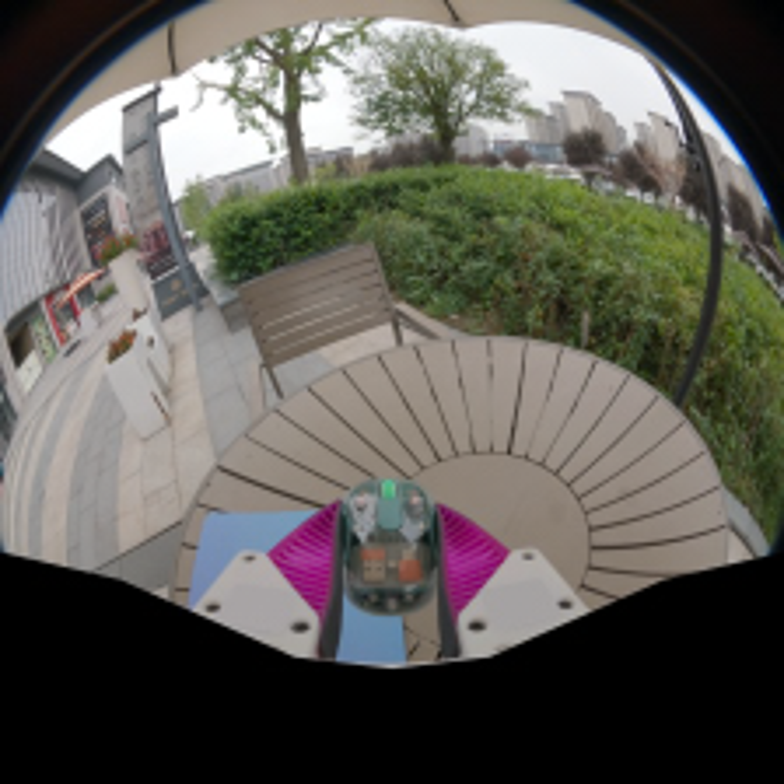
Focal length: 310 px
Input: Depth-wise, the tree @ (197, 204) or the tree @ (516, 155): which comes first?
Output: The tree @ (197, 204)
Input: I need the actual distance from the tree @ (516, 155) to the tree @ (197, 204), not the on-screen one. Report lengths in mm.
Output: 5888 mm
